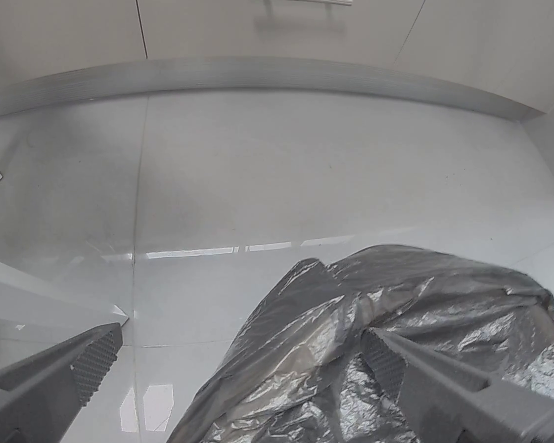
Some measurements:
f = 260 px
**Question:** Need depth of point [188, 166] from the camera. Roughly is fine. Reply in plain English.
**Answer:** It's about 393 millimetres away.

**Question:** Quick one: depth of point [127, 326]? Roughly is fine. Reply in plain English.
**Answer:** It's about 274 millimetres away.

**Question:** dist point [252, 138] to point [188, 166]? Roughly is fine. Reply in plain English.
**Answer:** I'd say 128 millimetres.

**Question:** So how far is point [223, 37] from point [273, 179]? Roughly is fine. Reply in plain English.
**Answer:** Looks like 244 millimetres.

